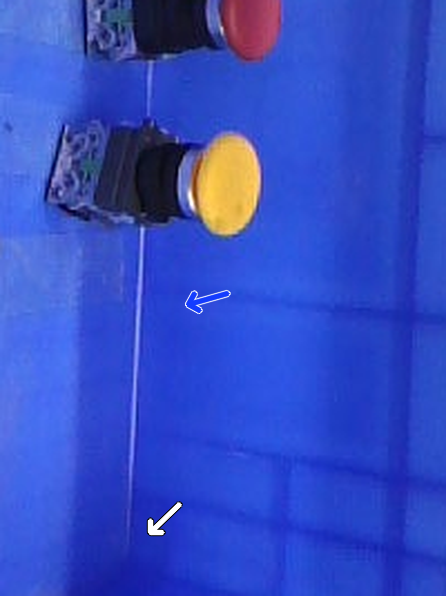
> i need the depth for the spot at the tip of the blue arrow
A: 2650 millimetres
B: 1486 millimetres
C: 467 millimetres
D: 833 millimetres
C
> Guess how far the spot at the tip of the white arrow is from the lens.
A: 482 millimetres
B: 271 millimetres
A
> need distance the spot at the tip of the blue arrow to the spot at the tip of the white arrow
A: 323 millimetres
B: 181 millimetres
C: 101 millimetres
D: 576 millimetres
C
